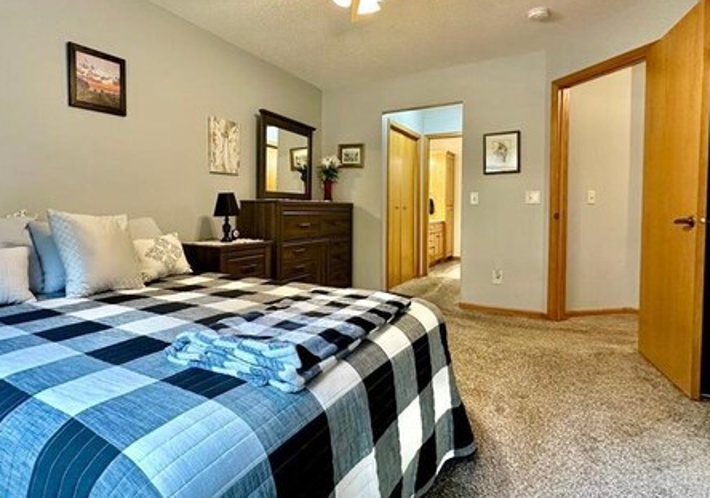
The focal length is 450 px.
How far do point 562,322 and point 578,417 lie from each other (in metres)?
2.01

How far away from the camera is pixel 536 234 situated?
4254 millimetres

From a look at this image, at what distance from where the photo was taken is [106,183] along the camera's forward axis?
102 inches

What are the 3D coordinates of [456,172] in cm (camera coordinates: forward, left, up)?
(930, -196, 155)

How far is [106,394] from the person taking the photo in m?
0.85

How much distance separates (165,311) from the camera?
1595 millimetres

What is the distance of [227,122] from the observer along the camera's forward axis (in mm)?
3602

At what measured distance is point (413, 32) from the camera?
141 inches

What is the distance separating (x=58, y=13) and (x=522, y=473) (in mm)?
3141

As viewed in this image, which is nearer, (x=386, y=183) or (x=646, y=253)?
(x=646, y=253)

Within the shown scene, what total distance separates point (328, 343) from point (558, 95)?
12.2ft

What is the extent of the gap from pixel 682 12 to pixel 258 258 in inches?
126

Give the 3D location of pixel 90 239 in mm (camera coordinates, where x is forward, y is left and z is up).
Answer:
(1859, 1193, 43)

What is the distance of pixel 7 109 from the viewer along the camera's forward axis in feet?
6.71

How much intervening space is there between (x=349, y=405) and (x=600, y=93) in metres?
4.26

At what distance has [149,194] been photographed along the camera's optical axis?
115 inches

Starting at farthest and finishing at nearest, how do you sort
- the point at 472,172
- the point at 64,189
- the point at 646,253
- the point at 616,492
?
the point at 472,172 → the point at 646,253 → the point at 64,189 → the point at 616,492

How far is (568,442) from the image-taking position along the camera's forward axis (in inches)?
78.2

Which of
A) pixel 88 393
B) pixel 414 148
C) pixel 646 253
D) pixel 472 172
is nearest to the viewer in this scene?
pixel 88 393

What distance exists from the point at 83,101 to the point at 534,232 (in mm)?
3738

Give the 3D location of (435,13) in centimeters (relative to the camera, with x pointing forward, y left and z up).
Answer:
(326, -55, 167)

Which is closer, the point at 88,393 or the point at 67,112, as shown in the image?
the point at 88,393

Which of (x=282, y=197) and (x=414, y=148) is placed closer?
(x=282, y=197)
